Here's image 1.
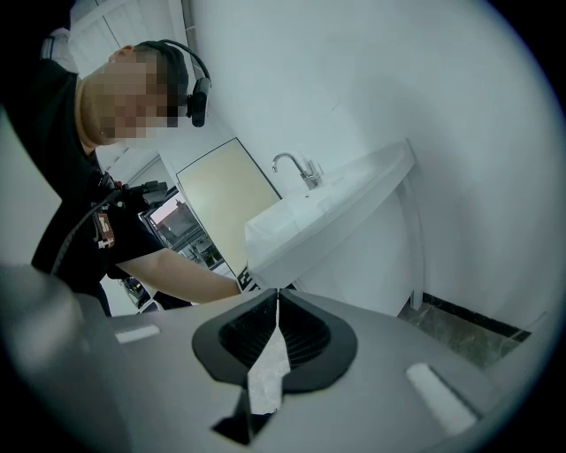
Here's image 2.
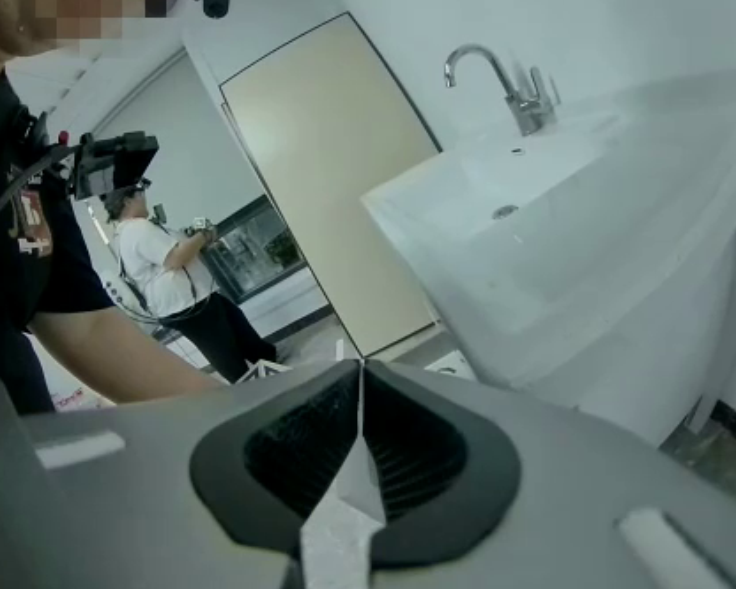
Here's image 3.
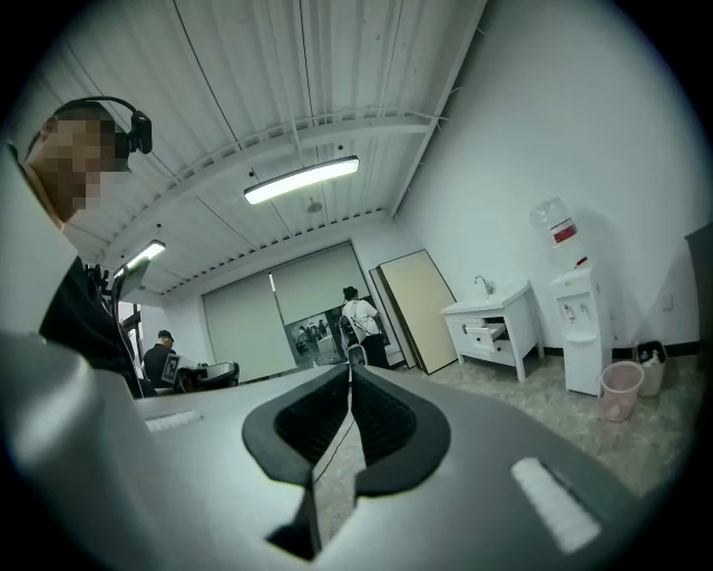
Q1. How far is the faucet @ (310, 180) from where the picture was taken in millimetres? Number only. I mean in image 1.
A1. 700

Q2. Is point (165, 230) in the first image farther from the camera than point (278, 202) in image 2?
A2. yes

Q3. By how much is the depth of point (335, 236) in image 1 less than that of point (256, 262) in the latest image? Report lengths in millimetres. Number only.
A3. 2813

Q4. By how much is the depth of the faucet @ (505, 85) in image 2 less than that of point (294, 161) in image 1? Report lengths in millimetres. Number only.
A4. 225

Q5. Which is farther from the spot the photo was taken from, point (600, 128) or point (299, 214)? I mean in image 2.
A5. point (299, 214)

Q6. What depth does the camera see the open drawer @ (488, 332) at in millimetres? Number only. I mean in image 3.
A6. 1135

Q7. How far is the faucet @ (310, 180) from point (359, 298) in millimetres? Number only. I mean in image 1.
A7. 605

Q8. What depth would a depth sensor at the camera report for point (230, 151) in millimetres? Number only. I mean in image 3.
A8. 1110

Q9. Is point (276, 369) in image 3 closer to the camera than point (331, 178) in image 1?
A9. no

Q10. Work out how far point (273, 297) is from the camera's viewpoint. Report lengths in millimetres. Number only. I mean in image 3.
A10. 3076

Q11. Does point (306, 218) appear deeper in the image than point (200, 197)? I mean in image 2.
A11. no

